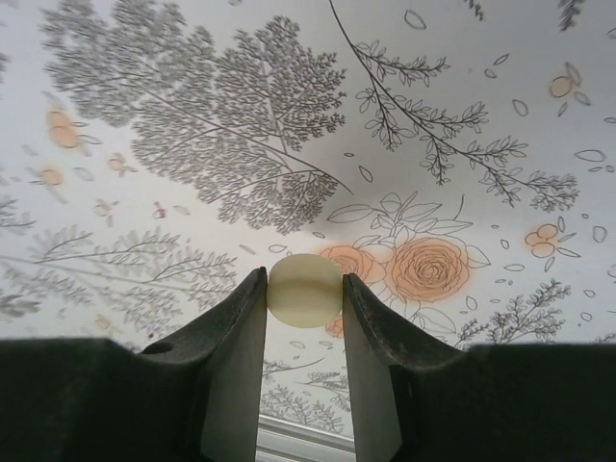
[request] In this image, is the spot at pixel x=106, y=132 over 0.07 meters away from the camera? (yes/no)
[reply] yes
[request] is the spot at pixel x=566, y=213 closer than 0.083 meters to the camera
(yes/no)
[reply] no
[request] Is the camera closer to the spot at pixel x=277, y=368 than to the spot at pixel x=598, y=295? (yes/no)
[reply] no
